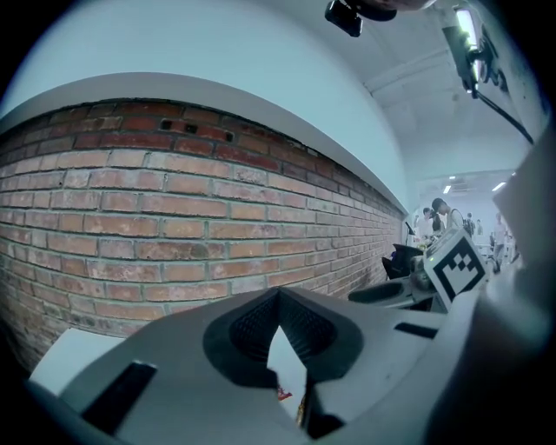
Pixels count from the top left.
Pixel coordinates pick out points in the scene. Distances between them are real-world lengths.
The segment joining pixel [381, 192] and pixel [215, 188] has a length of 126 centimetres.
The front-to-back separation from pixel [309, 257] back to pixel [381, 192] is 42 centimetres.
The camera is separated from pixel [261, 197] by 42 centimetres.
The actual distance between pixel [188, 205] and pixel [309, 257] is close to 47 centimetres.
From the camera's viewpoint, the farther of pixel [168, 280] and pixel [294, 255] is pixel [294, 255].
In this image, the depth of pixel [215, 188] is roughly 34 centimetres.
distance from pixel [261, 197] to pixel [294, 255] is roughly 25 centimetres
The estimated depth of pixel [188, 205] from the camera is 31 centimetres.
